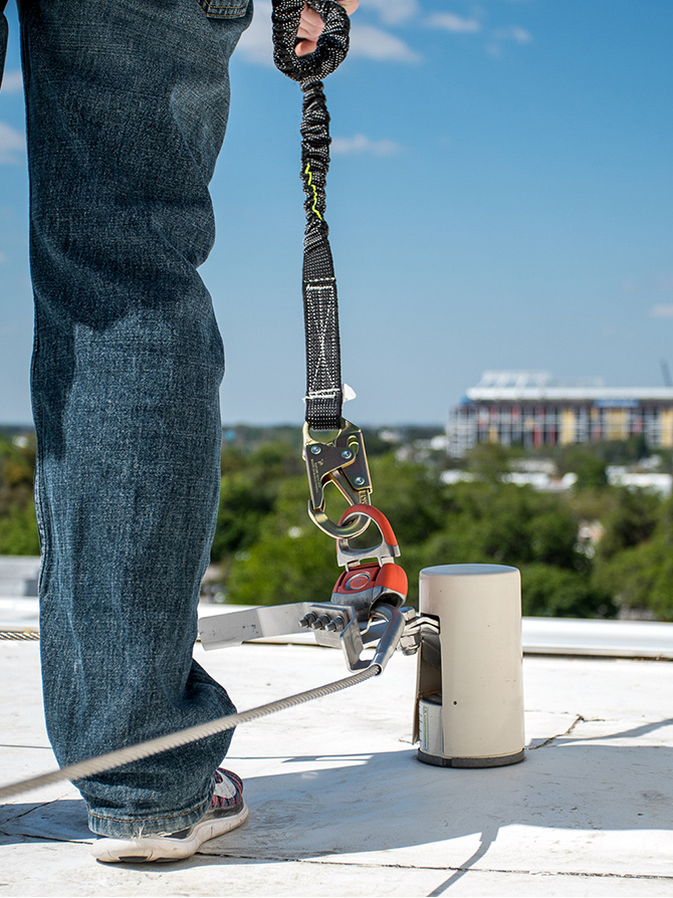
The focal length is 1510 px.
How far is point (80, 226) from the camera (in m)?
1.32
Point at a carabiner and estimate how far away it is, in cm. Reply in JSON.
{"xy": [340, 473], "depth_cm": 151.6}
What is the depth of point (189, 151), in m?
1.35
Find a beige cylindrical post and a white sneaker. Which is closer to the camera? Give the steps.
Beige cylindrical post: at (472, 667), depth ≈ 162.5 cm
White sneaker: at (184, 839), depth ≈ 134.7 cm
Depths: 134.7 < 162.5
Closer: white sneaker
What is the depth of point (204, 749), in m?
1.35
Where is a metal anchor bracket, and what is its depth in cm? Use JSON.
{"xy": [321, 628], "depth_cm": 143.0}
